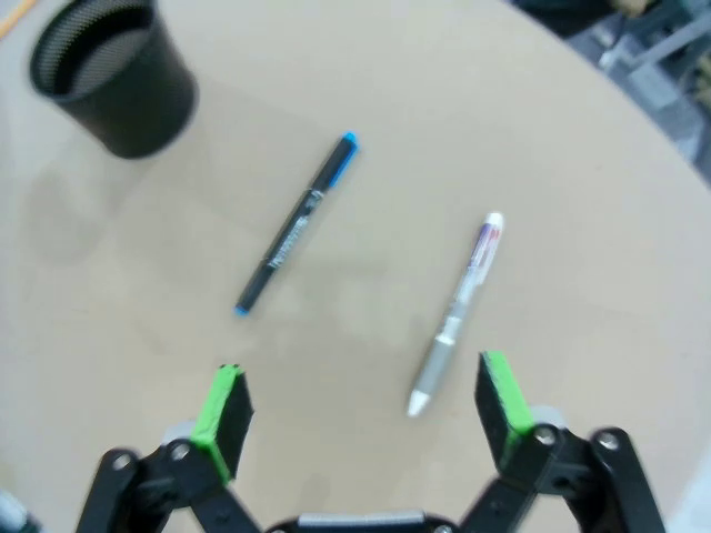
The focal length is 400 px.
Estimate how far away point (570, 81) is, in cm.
28.4
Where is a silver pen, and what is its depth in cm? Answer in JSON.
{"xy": [436, 365], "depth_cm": 25.3}
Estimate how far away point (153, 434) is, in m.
0.229
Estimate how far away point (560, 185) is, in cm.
27.5
